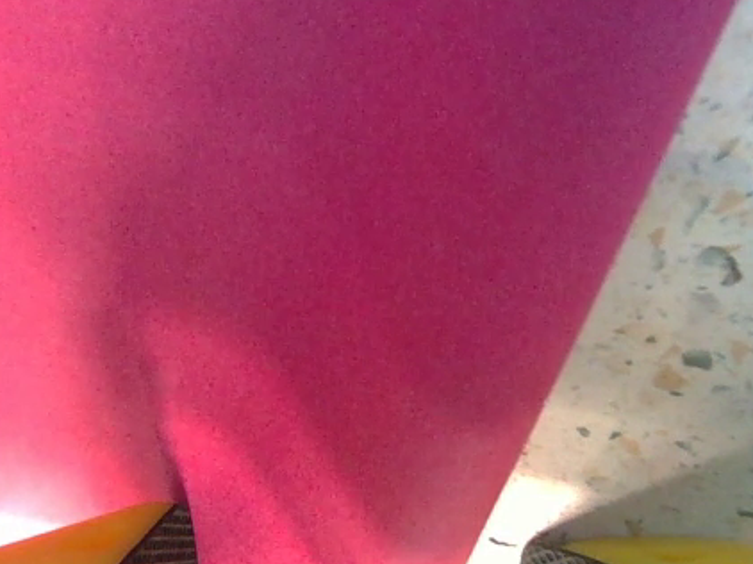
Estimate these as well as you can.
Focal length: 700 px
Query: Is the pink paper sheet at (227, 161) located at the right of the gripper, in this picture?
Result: nope
